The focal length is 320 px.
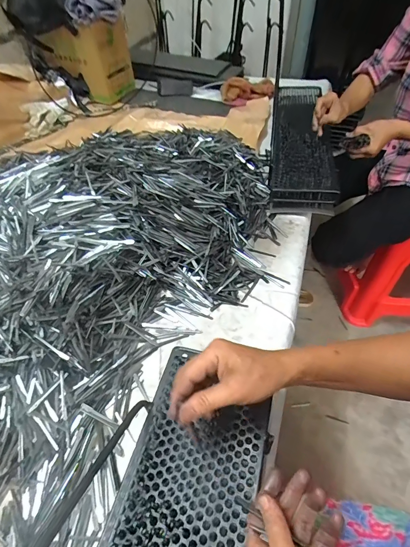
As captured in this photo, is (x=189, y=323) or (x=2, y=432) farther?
(x=189, y=323)

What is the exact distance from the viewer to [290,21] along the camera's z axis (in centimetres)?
165.0

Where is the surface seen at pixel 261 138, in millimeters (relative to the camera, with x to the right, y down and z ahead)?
(188, -450, 1078)

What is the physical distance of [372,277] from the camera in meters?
1.16

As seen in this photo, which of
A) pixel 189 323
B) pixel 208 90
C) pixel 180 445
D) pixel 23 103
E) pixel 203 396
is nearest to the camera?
pixel 203 396

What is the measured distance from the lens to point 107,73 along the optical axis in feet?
3.79

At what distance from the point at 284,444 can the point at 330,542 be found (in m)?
0.71

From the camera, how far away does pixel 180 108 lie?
1.34 metres

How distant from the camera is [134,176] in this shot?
0.70 m

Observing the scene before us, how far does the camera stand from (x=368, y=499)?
89.5 cm

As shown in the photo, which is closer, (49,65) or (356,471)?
(356,471)

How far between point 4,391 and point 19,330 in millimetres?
87

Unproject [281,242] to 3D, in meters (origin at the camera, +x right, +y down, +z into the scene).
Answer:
(0.168, -0.068, 0.710)

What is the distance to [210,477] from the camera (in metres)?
0.36

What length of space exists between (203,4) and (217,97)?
64.9cm

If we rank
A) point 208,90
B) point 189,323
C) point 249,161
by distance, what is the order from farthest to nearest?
1. point 208,90
2. point 249,161
3. point 189,323

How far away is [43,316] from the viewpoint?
49.9 cm

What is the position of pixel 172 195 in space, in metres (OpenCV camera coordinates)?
(-0.070, -0.167, 0.692)

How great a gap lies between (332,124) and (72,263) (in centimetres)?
73.7

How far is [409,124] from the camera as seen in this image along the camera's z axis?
78.1 cm

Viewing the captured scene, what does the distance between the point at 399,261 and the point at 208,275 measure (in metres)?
0.79

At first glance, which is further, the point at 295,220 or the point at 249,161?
the point at 249,161

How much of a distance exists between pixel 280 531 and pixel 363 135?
833 mm
